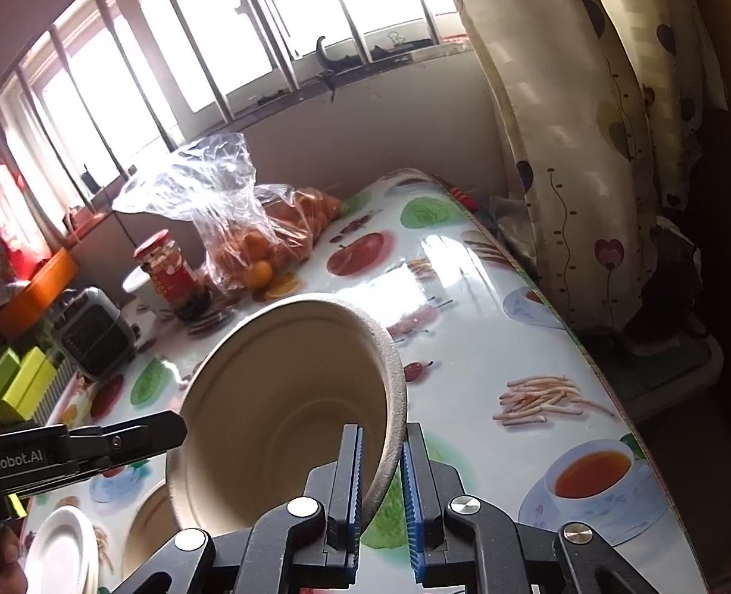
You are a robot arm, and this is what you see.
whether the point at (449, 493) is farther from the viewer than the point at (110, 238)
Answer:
no
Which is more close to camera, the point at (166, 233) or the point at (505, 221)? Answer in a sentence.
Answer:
Weighing the point at (166, 233) against the point at (505, 221) for camera distance, the nearer is the point at (166, 233).
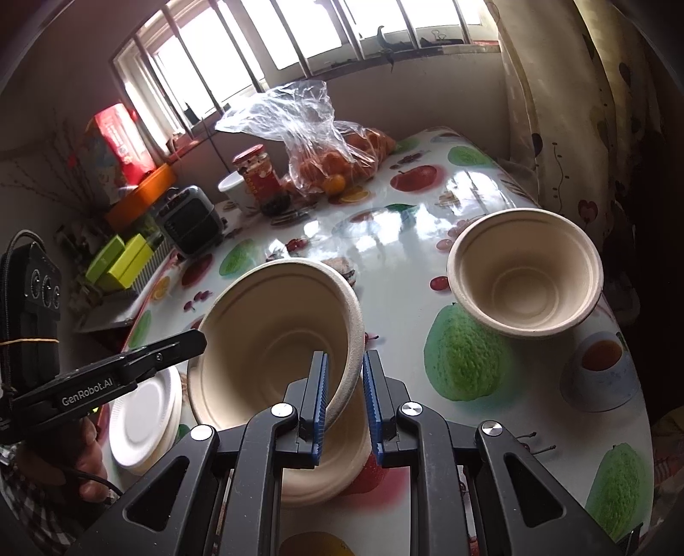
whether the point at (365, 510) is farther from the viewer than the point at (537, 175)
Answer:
no
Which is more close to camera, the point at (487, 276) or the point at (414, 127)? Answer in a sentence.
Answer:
Weighing the point at (487, 276) against the point at (414, 127) for camera distance, the nearer is the point at (487, 276).
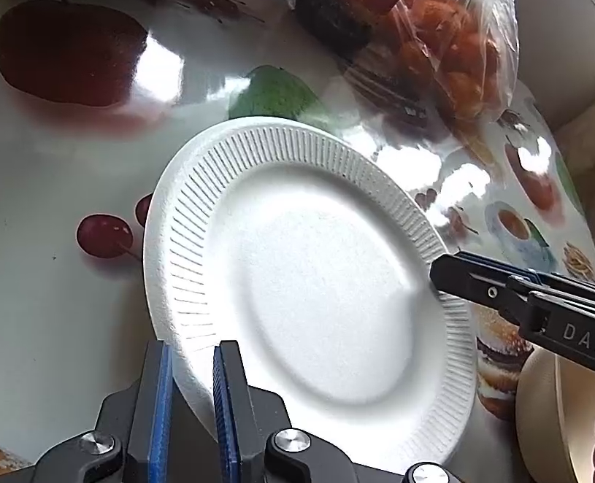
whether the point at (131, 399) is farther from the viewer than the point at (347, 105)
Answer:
no
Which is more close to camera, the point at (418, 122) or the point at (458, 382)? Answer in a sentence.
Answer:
Weighing the point at (418, 122) against the point at (458, 382) for camera distance, the nearer is the point at (458, 382).
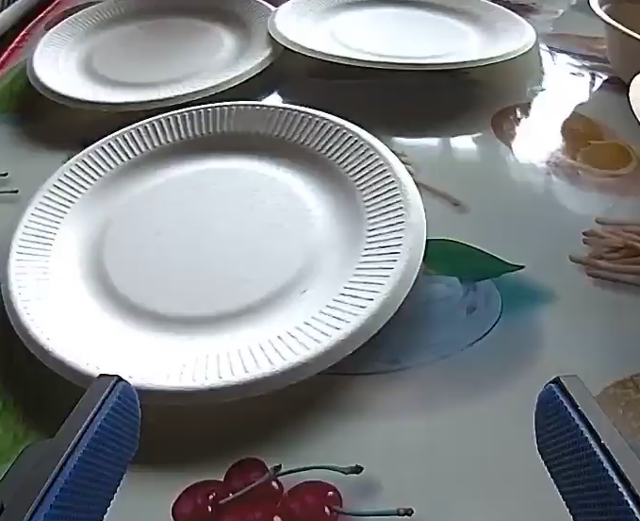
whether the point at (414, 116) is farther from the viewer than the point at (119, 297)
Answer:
yes
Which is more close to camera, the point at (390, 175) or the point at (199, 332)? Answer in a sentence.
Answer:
Weighing the point at (390, 175) against the point at (199, 332) for camera distance, the nearer is the point at (199, 332).
